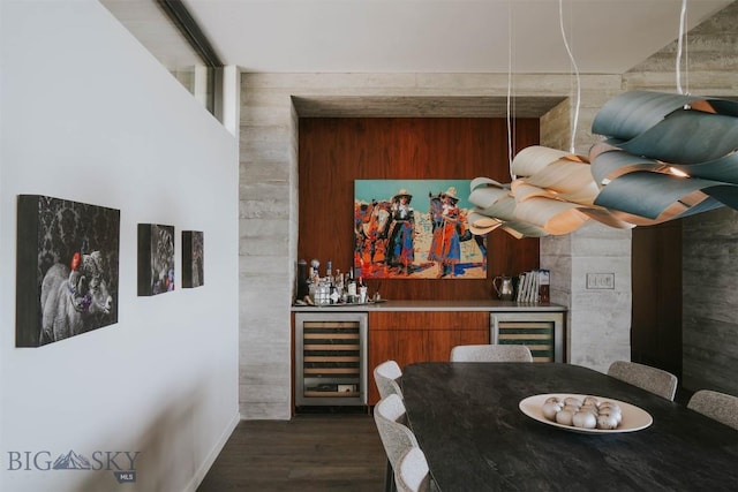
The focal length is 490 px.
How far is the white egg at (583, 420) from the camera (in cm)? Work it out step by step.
Endpoints: (572, 420), (596, 420)
Actual size ≈ 8.8 cm
Size in the image = 596 - 572 = 24 px
Depth = focal length · actual size / size in the image = 490 · 8.8 / 24 = 179.7 cm
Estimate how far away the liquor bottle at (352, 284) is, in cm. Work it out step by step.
Endpoints: (351, 269), (352, 303)
Actual size ≈ 31.3 cm
Size in the image = √((352 - 351)² + (303 - 269)²) = 34 px
Depth = focal length · actual size / size in the image = 490 · 31.3 / 34 = 451.1 cm
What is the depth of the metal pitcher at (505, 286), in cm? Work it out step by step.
Endpoints: (503, 275), (503, 300)
Actual size ≈ 24.1 cm
Size in the image = 300 - 275 = 25 px
Depth = focal length · actual size / size in the image = 490 · 24.1 / 25 = 472.4 cm
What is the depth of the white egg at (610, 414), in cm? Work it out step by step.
Endpoints: (600, 408), (621, 420)
Actual size ≈ 9.0 cm
Size in the image = √((621 - 600)² + (420 - 408)²) = 24 px
Depth = focal length · actual size / size in the image = 490 · 9.0 / 24 = 183.8 cm
